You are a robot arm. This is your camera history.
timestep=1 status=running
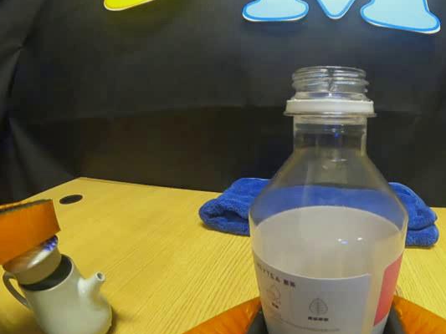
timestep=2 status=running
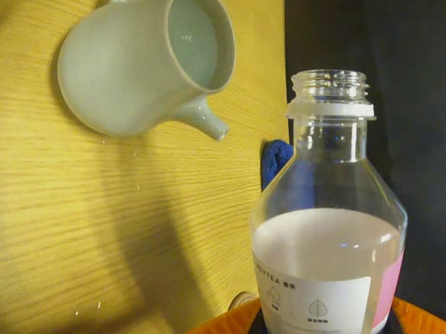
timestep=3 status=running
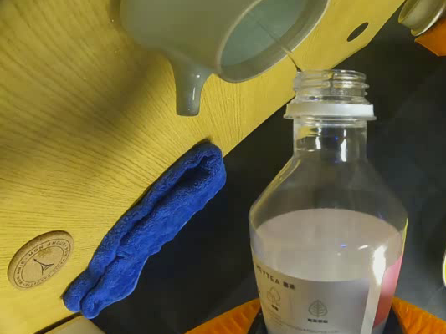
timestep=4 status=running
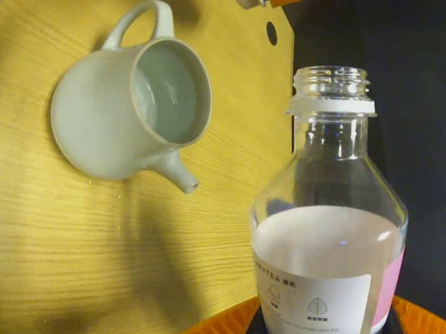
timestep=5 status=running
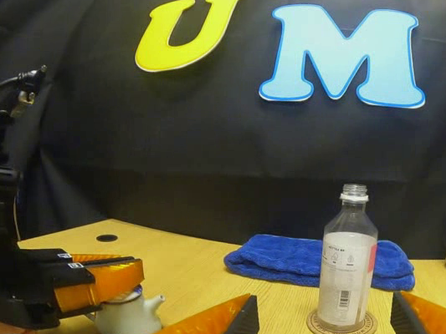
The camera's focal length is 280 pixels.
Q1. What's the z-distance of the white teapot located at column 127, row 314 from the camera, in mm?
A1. 205 mm

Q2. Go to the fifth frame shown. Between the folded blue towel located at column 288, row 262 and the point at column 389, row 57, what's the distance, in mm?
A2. 507 mm

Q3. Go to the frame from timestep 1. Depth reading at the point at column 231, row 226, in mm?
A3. 334 mm

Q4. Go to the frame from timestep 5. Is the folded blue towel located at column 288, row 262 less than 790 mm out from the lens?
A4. Yep

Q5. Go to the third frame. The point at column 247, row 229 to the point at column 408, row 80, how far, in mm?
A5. 468 mm

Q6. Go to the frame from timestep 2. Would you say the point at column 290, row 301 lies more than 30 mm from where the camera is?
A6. Yep

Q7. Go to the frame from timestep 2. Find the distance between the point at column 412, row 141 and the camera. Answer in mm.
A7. 326 mm

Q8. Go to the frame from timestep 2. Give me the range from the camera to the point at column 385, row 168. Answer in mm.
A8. 351 mm

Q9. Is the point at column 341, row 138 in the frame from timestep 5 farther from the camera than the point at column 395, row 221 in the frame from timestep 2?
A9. Yep

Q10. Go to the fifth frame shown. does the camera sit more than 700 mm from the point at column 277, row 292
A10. Nope

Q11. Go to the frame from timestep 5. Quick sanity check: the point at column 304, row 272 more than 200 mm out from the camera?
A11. Yep

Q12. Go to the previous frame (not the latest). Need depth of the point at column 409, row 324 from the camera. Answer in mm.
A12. 72 mm

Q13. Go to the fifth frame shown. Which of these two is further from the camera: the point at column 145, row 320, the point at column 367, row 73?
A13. The point at column 367, row 73

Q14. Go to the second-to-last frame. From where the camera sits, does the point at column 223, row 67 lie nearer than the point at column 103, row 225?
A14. Nope

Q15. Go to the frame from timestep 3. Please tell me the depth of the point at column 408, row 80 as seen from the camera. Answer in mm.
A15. 425 mm

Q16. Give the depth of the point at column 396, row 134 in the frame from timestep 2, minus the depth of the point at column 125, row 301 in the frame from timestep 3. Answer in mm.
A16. -78 mm

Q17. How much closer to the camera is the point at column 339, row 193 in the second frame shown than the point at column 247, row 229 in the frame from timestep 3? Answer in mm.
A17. 332 mm

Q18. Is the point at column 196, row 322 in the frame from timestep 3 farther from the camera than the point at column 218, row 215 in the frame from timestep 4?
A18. Yep

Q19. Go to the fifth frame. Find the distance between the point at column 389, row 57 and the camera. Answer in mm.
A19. 433 mm

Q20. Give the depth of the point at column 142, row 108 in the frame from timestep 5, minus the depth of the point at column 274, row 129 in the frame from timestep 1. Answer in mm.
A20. 233 mm

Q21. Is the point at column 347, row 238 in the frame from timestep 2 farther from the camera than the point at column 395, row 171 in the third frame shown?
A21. Nope

